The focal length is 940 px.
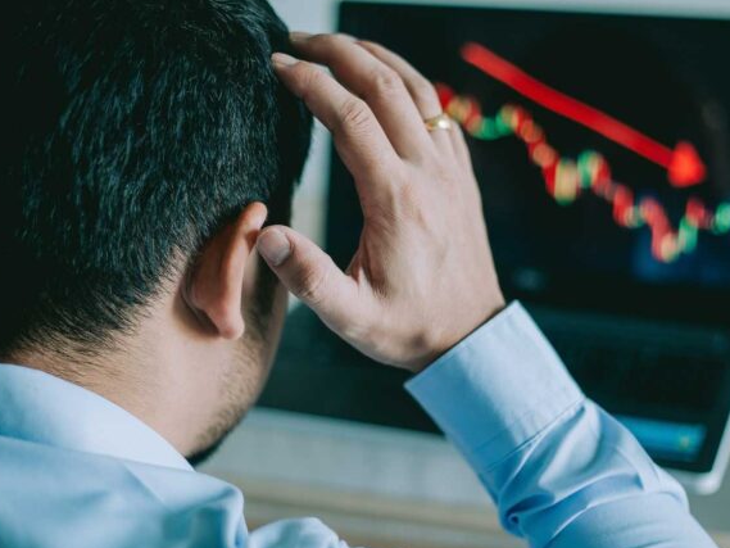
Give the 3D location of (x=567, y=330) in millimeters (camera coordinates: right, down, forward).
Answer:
(239, 66, 1104)

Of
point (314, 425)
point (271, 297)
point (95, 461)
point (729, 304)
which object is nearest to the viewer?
point (95, 461)

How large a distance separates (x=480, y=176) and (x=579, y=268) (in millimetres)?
166

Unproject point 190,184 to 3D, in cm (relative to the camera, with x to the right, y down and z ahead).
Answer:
(-9, -5, 50)

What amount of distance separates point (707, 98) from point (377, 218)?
2.14 feet

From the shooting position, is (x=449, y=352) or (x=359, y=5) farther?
(x=359, y=5)

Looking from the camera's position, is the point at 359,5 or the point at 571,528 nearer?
the point at 571,528

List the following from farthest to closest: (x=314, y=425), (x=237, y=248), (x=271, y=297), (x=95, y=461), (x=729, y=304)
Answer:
(x=729, y=304) → (x=314, y=425) → (x=271, y=297) → (x=237, y=248) → (x=95, y=461)

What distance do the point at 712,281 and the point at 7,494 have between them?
90cm

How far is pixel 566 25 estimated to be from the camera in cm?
109

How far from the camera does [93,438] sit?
456 mm

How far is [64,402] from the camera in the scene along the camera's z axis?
0.46 metres

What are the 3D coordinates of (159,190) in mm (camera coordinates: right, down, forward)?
(-106, -43, 487)

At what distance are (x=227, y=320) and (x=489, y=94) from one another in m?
0.71

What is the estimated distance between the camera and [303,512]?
1.09m

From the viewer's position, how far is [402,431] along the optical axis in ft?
2.82

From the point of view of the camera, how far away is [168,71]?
0.48 meters

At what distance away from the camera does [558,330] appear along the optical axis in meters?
1.10

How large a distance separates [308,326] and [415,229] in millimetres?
518

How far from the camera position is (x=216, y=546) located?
15.8 inches

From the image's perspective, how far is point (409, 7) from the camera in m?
1.11

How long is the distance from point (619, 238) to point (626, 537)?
2.08ft

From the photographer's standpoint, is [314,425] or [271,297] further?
[314,425]
